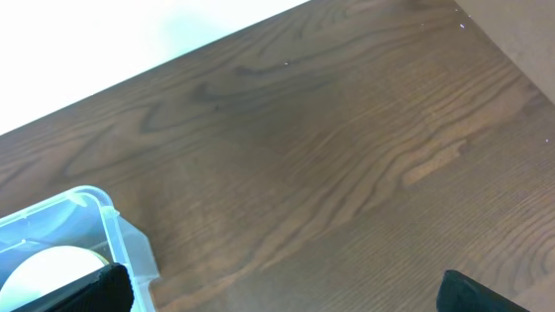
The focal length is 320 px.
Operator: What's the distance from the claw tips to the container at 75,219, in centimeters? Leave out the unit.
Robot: 31.1
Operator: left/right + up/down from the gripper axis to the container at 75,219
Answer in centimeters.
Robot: left 21.0, down 10.3
